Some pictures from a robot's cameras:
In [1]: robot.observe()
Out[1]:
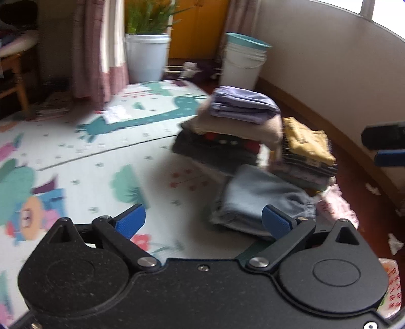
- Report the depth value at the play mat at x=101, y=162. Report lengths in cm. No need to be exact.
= 63
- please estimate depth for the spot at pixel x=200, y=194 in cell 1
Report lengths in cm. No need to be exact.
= 62
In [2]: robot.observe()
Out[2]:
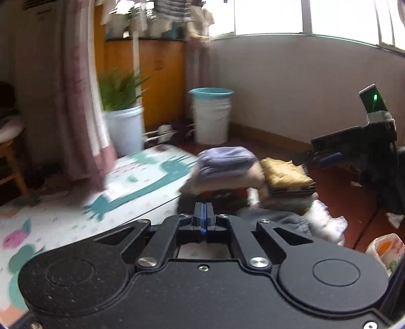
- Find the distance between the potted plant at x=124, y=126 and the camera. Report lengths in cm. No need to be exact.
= 130
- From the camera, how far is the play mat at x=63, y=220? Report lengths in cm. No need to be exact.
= 72
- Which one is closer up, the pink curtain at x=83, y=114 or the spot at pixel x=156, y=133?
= pink curtain at x=83, y=114
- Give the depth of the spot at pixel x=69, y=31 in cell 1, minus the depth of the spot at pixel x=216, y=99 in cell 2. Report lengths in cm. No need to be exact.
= -66
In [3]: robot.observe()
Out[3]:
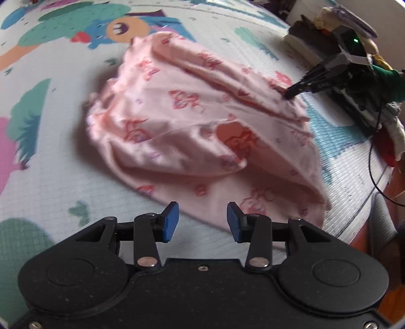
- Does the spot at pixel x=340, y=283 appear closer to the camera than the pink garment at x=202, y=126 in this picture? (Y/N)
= Y
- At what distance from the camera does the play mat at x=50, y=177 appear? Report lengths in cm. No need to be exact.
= 15
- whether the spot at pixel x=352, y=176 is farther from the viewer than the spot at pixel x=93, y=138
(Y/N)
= Y
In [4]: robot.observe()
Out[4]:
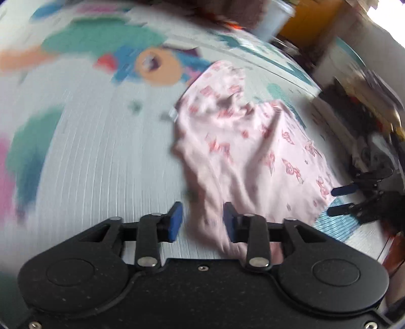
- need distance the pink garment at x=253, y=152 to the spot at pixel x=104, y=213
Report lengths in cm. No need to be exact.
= 24
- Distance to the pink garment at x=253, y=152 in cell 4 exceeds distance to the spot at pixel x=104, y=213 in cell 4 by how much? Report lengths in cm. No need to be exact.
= 14
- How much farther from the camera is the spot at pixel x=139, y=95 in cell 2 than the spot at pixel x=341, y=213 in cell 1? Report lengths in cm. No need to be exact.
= 103
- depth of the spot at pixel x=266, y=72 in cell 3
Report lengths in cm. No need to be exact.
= 38
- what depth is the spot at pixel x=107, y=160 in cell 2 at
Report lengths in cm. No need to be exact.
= 98
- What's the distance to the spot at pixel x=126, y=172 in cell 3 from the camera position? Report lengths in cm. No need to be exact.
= 18
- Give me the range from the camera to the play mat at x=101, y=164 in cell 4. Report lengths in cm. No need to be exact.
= 19
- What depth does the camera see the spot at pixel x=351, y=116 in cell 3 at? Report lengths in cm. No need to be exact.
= 47
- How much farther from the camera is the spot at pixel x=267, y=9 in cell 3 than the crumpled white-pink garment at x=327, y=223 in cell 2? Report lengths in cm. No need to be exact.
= 53
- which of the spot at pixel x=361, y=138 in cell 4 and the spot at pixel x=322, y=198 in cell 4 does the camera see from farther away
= spot at pixel x=361, y=138 in cell 4
